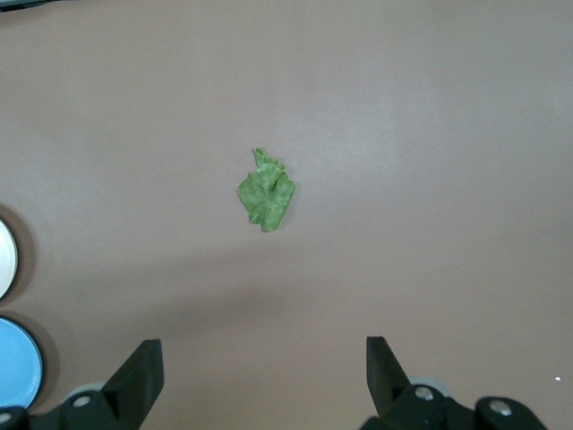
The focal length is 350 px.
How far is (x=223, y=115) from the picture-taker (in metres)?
0.592

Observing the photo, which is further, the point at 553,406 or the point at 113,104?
the point at 553,406

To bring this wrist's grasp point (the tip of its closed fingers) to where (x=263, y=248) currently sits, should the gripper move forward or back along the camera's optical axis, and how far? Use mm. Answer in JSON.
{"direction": "forward", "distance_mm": 446}

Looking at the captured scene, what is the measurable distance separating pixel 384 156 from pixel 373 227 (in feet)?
0.411

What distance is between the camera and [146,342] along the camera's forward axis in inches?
5.61

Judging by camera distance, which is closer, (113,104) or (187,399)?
(113,104)

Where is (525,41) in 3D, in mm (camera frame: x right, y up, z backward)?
(403, 297, -583)

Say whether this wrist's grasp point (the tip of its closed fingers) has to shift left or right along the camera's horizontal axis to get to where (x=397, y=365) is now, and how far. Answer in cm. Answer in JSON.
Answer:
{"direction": "right", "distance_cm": 5.0}

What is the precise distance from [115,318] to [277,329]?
11.50 inches

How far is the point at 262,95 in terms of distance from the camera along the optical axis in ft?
1.935

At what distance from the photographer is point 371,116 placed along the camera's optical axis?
0.592 meters

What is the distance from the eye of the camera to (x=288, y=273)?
0.614 metres

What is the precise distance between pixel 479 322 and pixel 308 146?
1.442 ft

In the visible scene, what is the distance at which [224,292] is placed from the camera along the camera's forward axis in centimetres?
61.6

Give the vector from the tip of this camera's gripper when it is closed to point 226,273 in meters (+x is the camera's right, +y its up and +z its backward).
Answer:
(-0.098, -0.041, -0.450)

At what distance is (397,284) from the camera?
2.017 ft

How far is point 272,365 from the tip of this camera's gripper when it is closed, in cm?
50.7

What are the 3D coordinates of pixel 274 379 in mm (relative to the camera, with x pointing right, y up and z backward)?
(-26, -296, -627)

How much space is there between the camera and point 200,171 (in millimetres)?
600

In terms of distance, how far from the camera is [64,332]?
0.621m

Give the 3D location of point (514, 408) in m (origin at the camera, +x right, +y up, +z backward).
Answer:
(0.062, -0.052, -0.094)

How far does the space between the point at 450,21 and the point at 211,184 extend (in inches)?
19.38

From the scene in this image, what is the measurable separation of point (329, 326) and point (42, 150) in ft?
1.938

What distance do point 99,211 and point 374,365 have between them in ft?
1.966
